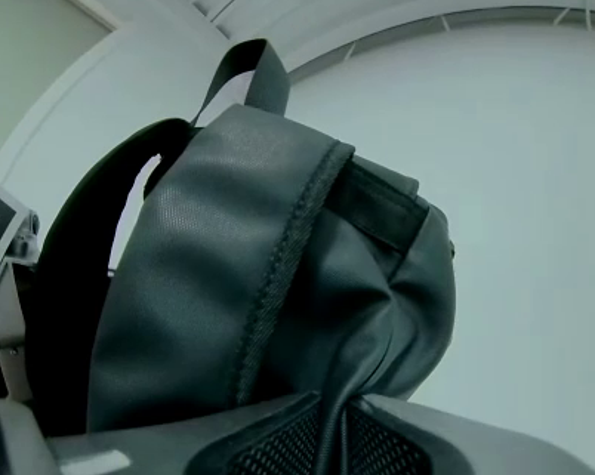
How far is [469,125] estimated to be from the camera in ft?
1.56

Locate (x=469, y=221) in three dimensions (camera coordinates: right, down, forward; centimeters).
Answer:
(34.3, -4.9, 37.6)

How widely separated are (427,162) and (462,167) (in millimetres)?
89

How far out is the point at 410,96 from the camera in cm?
65.7

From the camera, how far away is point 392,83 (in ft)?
2.47

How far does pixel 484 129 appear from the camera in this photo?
44.8 centimetres

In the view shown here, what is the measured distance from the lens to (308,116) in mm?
987

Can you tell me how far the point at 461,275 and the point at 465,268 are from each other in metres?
0.02

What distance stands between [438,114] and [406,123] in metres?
0.10

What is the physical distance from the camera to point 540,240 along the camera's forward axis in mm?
274

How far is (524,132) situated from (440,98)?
0.28 m

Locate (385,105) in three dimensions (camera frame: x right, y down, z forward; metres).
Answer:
(0.280, -0.466, 0.705)

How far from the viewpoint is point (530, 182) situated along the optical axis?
0.33 meters

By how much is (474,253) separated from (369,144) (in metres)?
0.45

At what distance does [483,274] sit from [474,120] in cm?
44.4

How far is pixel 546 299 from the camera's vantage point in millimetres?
226

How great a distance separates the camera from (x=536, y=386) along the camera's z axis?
0.568 feet

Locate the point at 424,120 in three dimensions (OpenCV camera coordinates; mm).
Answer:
(347, -358, 572)
